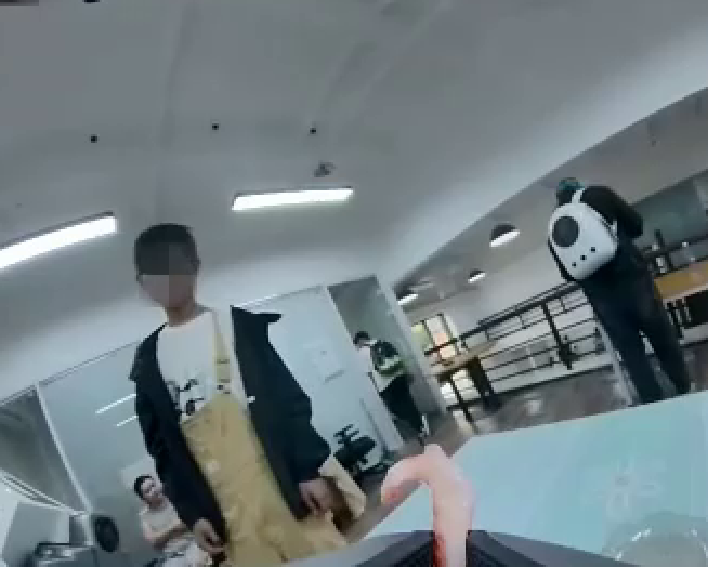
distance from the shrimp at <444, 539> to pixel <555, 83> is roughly 3.82 m
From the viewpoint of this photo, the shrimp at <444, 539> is 0.08 m away.
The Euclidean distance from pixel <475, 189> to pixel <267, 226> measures 2.45 m.
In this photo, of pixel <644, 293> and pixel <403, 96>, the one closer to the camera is pixel <644, 293>.
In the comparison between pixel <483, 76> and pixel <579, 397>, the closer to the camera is pixel <579, 397>.
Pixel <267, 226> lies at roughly 4.19 m from the camera.
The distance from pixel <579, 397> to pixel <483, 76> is 3.41 m.
